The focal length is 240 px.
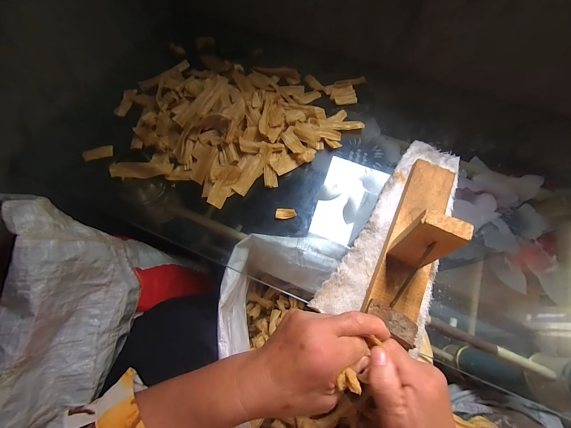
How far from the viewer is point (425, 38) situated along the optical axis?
437 millimetres

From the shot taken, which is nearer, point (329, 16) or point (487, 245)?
point (487, 245)

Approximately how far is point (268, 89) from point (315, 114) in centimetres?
10.5

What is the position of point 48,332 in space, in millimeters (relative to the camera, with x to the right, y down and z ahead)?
(-238, 119, 245)

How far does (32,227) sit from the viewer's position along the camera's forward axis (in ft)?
0.749

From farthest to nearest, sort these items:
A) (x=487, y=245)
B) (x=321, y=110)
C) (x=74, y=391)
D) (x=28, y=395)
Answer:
(x=321, y=110) > (x=487, y=245) > (x=74, y=391) > (x=28, y=395)

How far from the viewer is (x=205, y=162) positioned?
0.383 meters

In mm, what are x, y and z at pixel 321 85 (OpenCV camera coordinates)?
(69, -248, 473)

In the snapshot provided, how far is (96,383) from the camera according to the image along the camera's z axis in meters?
0.278

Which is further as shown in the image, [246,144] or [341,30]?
[341,30]

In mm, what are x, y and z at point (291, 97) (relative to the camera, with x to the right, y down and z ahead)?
(10, -214, 450)

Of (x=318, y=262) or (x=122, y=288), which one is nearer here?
(x=122, y=288)

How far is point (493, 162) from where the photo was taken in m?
0.412

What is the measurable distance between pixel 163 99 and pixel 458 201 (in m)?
0.505

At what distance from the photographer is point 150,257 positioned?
17.19 inches

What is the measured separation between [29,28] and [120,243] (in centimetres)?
36.3

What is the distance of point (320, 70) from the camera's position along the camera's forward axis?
0.525 m

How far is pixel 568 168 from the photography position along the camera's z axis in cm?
42.1

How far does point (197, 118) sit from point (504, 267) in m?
0.504

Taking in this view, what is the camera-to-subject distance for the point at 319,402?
0.642ft

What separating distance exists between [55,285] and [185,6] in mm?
641

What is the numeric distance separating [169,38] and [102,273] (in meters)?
0.564

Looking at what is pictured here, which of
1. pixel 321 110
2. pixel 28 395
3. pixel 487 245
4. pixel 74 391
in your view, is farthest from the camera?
pixel 321 110
